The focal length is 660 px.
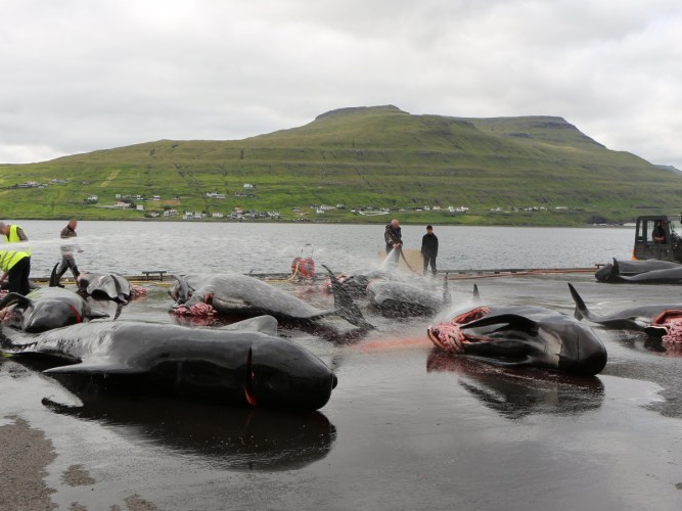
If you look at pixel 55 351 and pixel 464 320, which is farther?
pixel 464 320

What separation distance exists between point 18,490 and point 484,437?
15.2ft

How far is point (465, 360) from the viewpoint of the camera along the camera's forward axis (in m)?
11.7

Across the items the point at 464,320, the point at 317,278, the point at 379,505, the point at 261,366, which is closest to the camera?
the point at 379,505

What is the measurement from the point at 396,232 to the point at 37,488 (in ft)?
76.0

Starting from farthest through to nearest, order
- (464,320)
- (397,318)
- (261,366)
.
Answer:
(397,318), (464,320), (261,366)

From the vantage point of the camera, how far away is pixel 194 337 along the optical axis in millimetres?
8790

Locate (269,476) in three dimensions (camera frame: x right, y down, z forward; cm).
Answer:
(-66, 205, 610)

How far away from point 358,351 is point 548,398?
4.19 metres

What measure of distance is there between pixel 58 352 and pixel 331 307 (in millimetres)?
9091

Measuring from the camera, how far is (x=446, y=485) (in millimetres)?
5917

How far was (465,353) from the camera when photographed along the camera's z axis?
39.6ft

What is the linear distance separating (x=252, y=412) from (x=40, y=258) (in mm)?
60199

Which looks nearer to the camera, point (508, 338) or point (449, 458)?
point (449, 458)

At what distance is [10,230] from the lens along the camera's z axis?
59.9ft

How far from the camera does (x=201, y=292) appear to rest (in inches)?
653

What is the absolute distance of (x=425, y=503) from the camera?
18.2 ft

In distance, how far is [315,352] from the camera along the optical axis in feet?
40.1

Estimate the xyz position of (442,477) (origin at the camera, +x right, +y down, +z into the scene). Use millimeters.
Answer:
(934, 2053, 6101)

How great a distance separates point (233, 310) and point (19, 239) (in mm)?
7078

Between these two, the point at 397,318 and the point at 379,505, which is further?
the point at 397,318

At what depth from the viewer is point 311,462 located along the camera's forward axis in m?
6.50

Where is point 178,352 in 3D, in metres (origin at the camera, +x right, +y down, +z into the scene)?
(-2.16, 1.29, 8.75)
